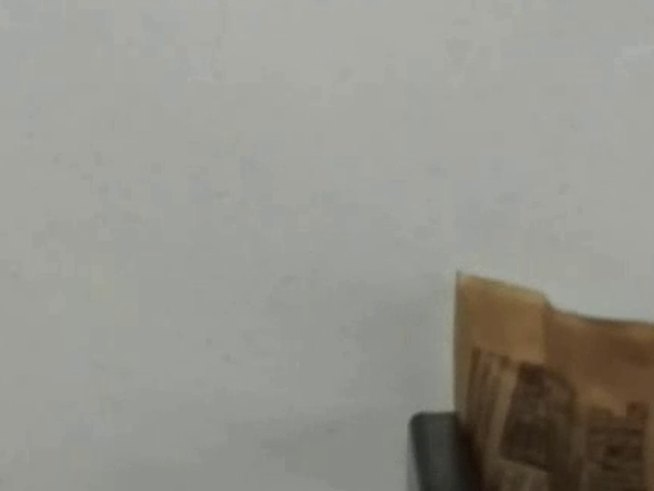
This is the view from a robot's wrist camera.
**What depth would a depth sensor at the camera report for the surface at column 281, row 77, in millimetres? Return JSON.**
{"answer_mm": 170}

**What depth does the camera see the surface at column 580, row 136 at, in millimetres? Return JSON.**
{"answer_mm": 163}

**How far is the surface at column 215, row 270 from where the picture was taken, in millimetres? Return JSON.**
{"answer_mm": 175}

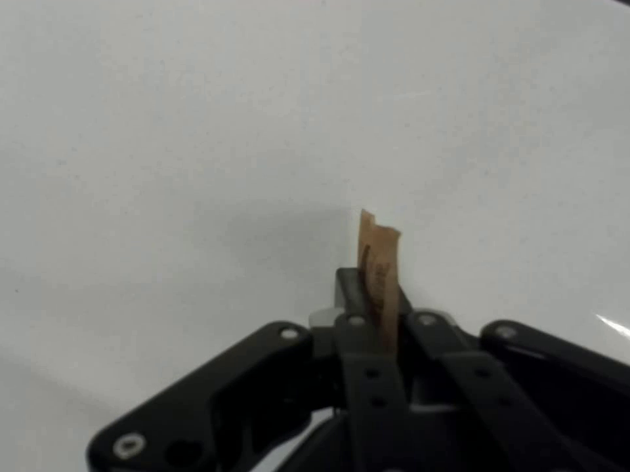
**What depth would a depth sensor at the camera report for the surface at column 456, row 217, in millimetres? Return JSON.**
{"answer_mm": 175}

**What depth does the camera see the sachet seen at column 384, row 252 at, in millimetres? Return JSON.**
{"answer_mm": 147}

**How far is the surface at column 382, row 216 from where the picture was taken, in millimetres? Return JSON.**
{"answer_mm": 178}

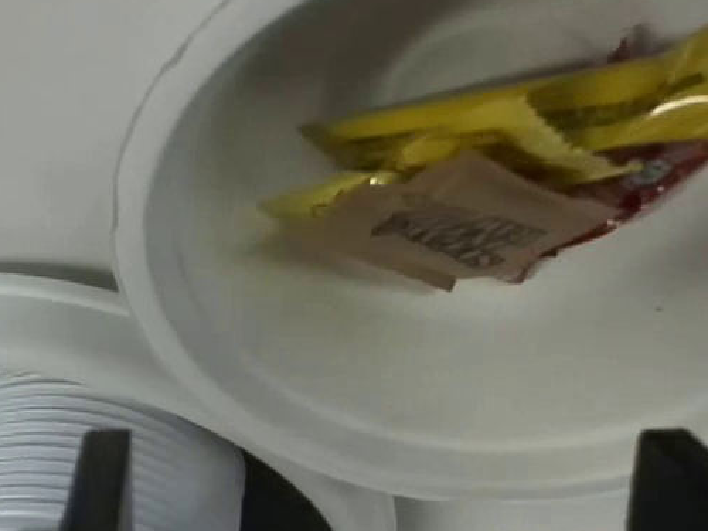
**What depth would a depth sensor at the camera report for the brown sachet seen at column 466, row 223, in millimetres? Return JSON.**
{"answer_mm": 222}

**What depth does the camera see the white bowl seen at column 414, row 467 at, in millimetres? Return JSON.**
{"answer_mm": 255}

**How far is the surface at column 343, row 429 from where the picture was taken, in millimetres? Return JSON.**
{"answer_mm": 251}

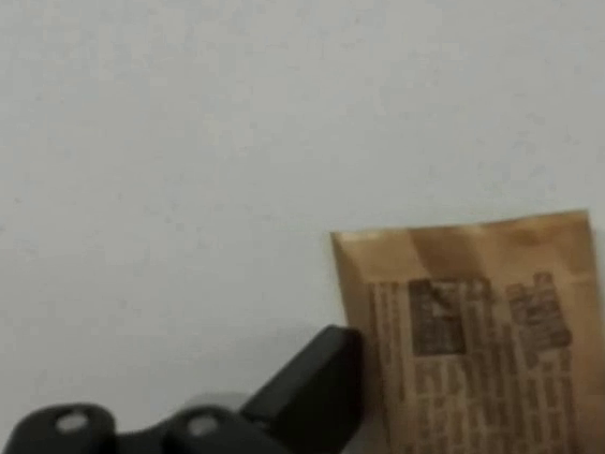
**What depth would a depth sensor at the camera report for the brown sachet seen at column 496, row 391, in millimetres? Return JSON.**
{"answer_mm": 142}

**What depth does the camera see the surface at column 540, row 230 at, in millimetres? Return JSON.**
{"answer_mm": 137}

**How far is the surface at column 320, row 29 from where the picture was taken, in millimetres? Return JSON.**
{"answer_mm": 147}

